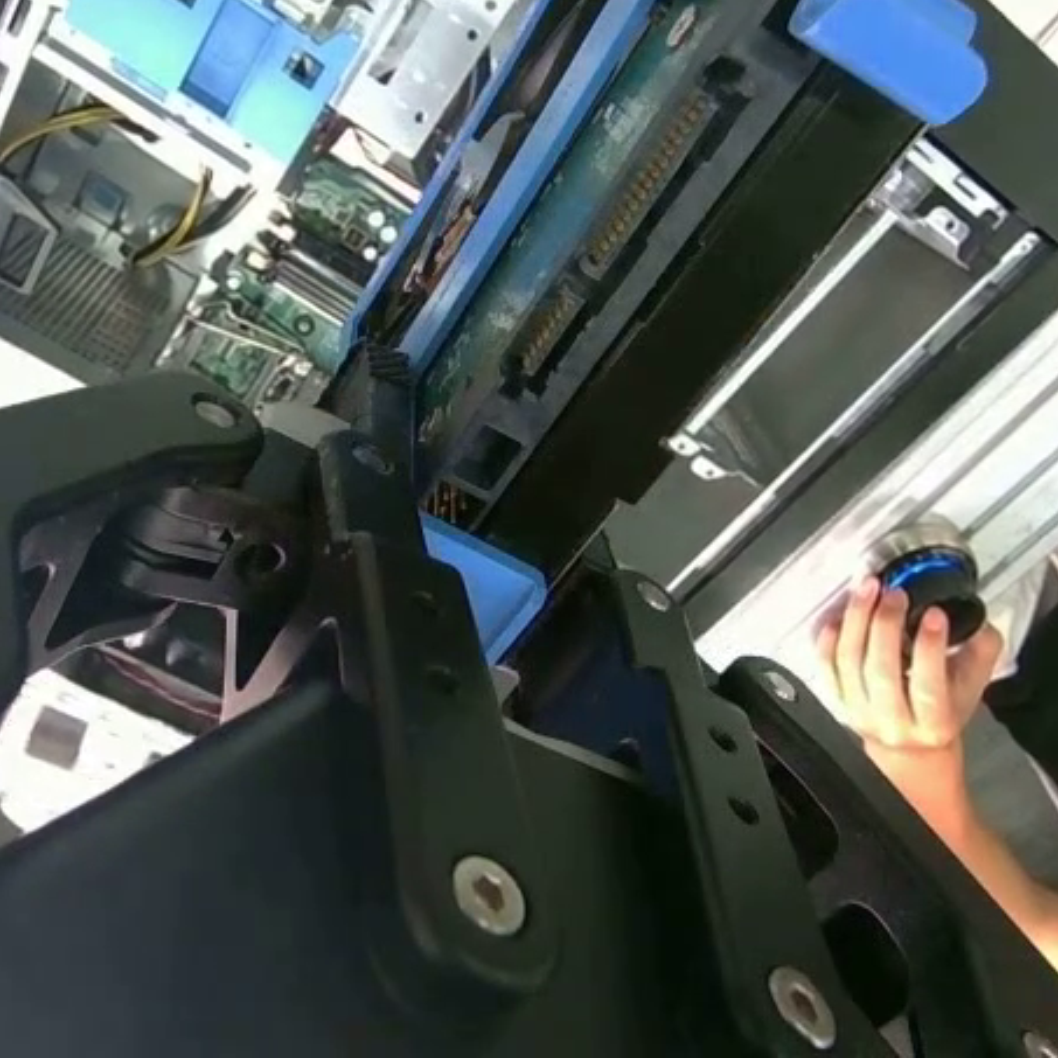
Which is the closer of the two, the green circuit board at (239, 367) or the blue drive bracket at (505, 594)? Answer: blue drive bracket
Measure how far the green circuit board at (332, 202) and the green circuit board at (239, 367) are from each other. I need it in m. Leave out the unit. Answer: 0.105
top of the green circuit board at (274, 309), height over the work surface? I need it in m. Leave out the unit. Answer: 0.024
